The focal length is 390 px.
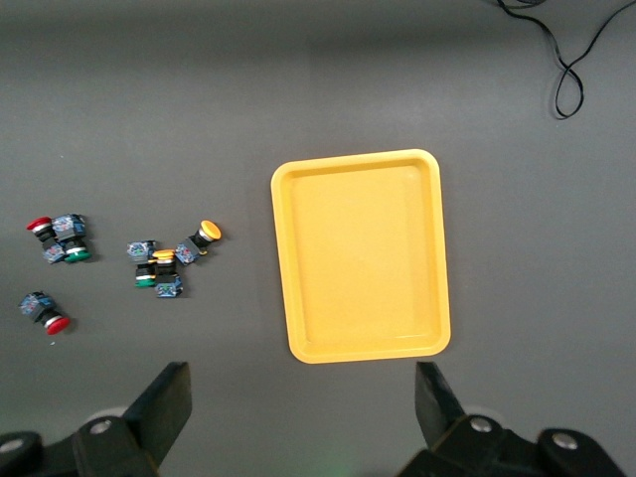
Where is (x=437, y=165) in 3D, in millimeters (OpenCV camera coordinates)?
(181, -115, 593)

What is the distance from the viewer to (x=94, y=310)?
0.698 metres

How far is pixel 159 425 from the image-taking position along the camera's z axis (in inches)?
4.94

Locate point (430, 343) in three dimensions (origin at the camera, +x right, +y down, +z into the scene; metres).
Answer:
(0.184, 0.172, 0.640)

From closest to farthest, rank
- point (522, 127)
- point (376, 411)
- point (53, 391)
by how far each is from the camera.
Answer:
point (522, 127) → point (376, 411) → point (53, 391)

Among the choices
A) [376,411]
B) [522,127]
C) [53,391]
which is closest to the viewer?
[522,127]

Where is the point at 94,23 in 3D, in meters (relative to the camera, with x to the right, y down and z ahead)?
(-0.375, -0.360, 0.633)

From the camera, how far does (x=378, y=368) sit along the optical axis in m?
0.669

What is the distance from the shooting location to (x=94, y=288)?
69.2 centimetres

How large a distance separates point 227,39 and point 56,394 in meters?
0.720

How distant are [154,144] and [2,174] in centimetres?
28.9

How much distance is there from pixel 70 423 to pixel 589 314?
958 millimetres

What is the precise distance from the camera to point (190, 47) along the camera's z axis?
0.626 m

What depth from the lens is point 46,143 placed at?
0.665 meters

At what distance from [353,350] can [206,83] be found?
1.671 feet

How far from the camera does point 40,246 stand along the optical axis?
691 mm

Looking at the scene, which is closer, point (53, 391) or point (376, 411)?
point (376, 411)

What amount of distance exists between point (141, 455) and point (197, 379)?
66.7cm

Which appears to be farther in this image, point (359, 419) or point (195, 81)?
point (359, 419)

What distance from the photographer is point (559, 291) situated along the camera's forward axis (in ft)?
2.060

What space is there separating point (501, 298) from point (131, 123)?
2.259 feet

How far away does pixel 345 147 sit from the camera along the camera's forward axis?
0.626 m

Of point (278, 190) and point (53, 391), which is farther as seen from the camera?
point (53, 391)
